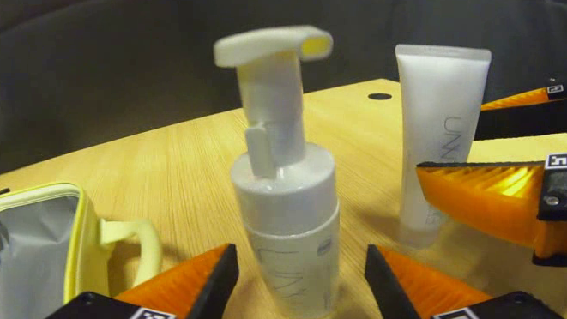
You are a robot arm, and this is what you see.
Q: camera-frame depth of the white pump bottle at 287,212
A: The white pump bottle at 287,212 sits about 4.1 inches away.
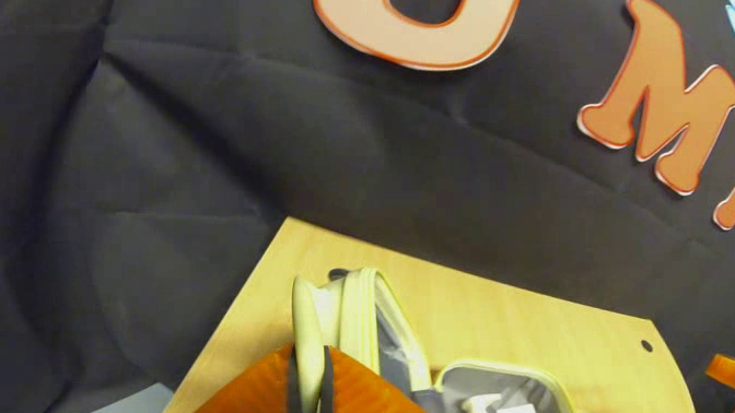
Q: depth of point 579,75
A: Point 579,75 sits about 18.7 inches away.
